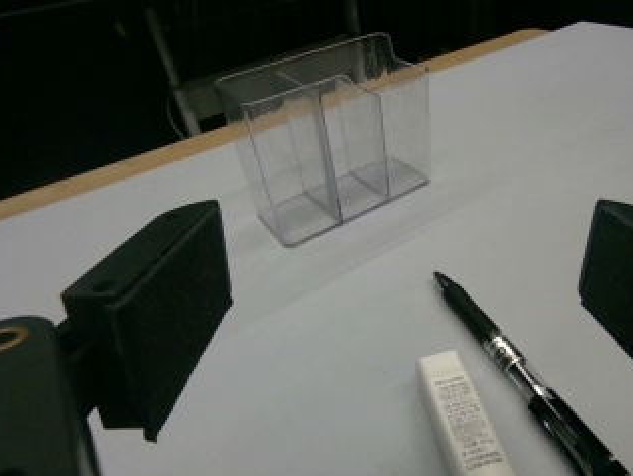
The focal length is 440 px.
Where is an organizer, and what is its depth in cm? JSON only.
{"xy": [329, 105], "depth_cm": 26.0}
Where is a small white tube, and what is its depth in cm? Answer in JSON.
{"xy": [474, 454], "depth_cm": 15.6}
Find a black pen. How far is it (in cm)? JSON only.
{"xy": [571, 438], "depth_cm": 16.9}
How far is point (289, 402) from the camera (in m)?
0.20
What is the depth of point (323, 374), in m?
0.22
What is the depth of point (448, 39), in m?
2.78
